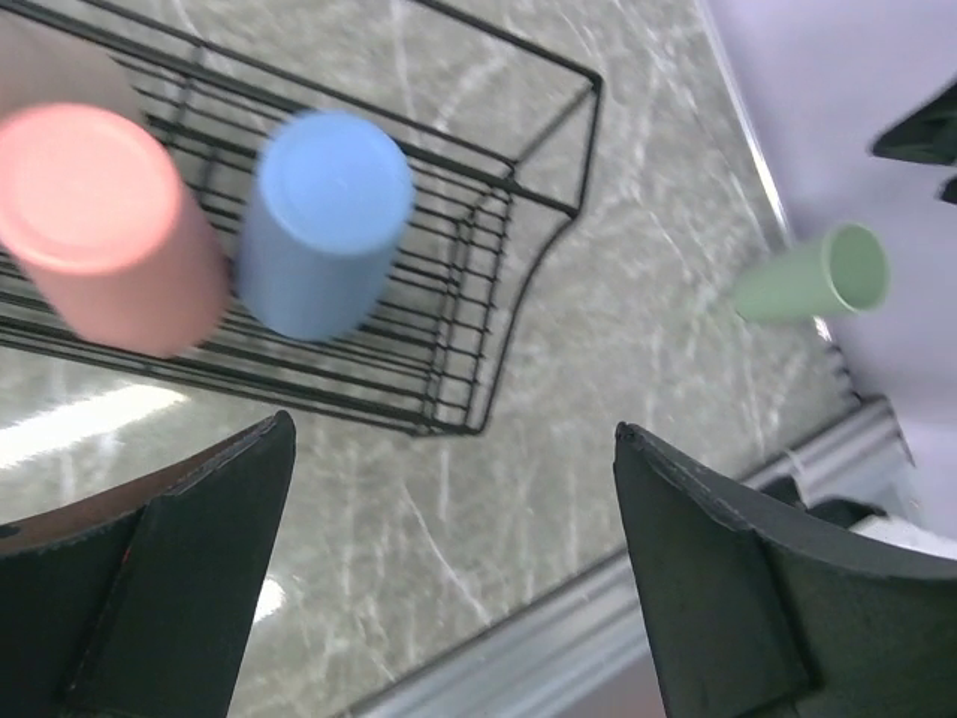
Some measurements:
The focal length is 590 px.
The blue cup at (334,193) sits 12.2 centimetres from the gripper's fingertips.
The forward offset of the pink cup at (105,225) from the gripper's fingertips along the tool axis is 7.8 centimetres.
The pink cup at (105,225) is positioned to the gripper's left.
